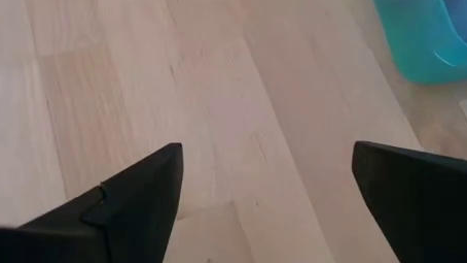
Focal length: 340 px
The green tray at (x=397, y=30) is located 19.0 centimeters from the end effector's fingertips.
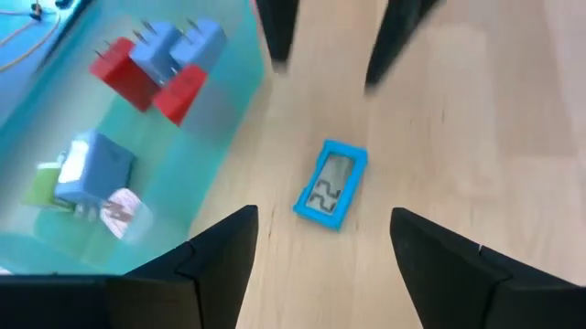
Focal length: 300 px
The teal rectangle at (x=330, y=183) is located 11.2 centimeters from the end effector's fingertips.
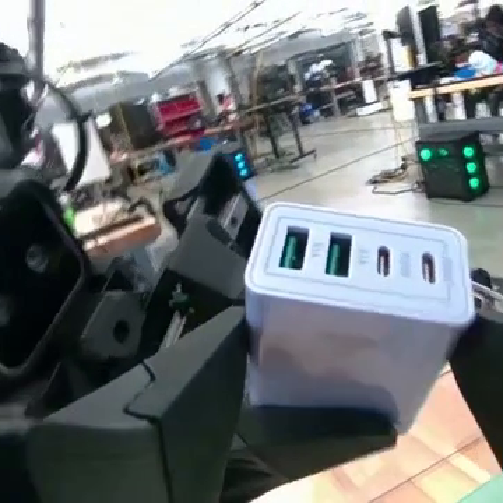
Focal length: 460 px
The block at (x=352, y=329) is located 1.9 centimeters from the end effector's fingertips.
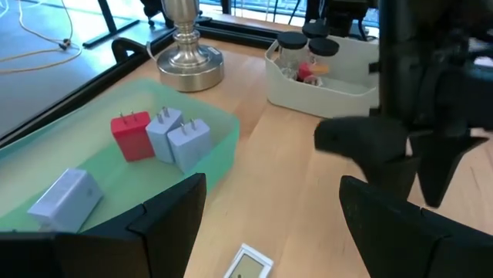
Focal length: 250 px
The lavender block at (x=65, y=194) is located 23.5 centimeters from the end effector's fingertips.
